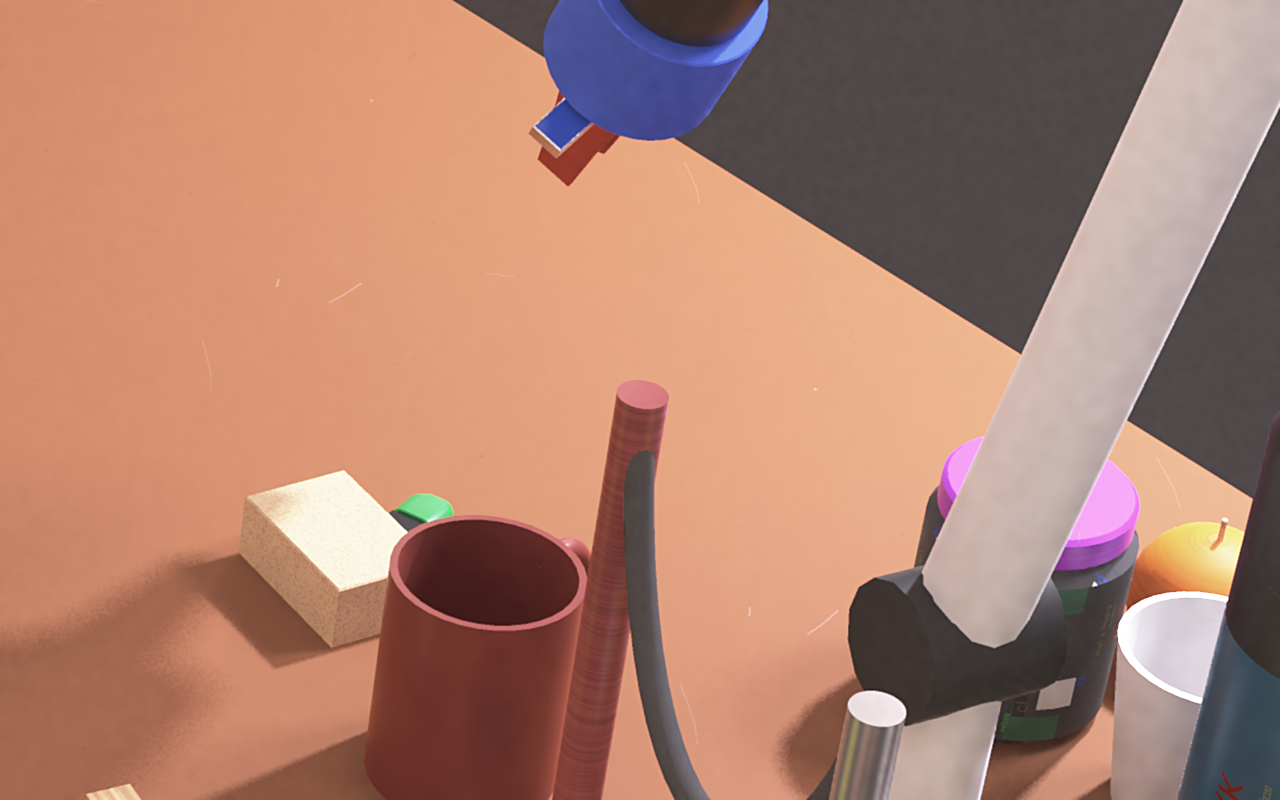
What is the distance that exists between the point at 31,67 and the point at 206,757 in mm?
539

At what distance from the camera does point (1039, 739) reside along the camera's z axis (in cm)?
181.1

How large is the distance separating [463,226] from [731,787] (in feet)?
1.386

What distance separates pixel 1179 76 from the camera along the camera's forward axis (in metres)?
1.449

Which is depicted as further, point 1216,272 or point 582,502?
point 1216,272

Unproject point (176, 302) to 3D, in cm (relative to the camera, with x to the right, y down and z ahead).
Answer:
(-20.6, -4.3, 201.1)

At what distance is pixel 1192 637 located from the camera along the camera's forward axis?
179.6cm

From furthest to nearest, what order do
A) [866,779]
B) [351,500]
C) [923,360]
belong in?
1. [923,360]
2. [351,500]
3. [866,779]

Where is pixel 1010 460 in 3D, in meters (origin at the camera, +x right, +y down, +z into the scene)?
(0.129, 0.021, 1.572)

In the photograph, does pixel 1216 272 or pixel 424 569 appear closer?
pixel 424 569

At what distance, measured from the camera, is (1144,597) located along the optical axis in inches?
72.87

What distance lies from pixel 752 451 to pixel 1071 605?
238mm

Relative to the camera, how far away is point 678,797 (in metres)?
1.523

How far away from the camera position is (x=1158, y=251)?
4.893ft

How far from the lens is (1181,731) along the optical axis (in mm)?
1740

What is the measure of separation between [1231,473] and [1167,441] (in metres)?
0.061

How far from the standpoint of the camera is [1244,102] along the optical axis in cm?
144.6
